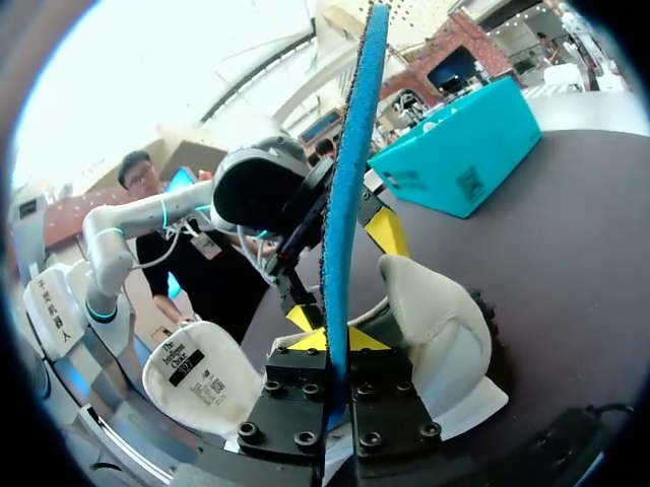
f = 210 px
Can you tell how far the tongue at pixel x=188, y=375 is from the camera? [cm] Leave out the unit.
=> 10.5
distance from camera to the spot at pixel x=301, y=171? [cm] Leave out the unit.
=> 18.8
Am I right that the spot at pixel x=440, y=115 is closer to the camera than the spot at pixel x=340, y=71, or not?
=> yes
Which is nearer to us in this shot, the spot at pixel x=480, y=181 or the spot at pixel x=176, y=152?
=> spot at pixel x=480, y=181
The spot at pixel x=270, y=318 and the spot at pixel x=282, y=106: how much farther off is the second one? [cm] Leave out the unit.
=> 515.9
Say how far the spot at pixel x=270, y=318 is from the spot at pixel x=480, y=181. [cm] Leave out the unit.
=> 60.4
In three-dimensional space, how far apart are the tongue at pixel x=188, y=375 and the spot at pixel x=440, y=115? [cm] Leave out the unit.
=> 76.8
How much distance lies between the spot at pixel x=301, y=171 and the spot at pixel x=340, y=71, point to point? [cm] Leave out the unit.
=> 755.9
